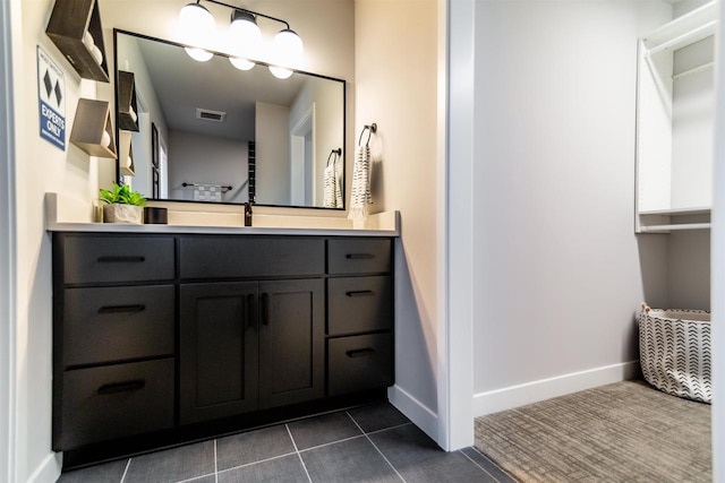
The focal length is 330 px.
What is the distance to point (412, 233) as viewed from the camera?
1589 mm

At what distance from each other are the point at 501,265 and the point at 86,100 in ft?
6.51

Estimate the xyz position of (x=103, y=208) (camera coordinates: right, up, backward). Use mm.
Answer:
(-1168, 148, -1498)

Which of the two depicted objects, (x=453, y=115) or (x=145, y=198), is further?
(x=145, y=198)

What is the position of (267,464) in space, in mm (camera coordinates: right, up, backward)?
(-358, -844, -1256)

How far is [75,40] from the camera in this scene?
1154 mm

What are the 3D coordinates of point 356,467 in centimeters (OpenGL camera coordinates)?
(-2, -85, -124)

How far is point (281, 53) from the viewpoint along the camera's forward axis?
1.99 m

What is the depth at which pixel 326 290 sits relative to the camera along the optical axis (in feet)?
5.19

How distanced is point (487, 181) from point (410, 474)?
1.29 m

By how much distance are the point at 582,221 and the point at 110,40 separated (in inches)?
105

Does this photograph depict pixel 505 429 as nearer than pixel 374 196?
Yes

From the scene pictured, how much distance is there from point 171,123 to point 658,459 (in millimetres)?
2711

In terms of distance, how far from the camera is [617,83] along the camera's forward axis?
6.55 ft

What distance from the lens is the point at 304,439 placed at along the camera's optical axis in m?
1.42

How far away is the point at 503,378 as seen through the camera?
5.51 ft

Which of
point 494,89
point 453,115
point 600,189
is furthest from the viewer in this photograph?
point 600,189

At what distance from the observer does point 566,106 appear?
72.0 inches

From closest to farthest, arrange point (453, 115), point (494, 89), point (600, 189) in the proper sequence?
point (453, 115)
point (494, 89)
point (600, 189)

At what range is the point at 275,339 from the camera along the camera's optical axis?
58.1 inches

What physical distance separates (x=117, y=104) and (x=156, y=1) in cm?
60

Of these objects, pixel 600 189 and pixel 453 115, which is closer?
pixel 453 115

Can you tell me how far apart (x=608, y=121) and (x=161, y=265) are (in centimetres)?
248
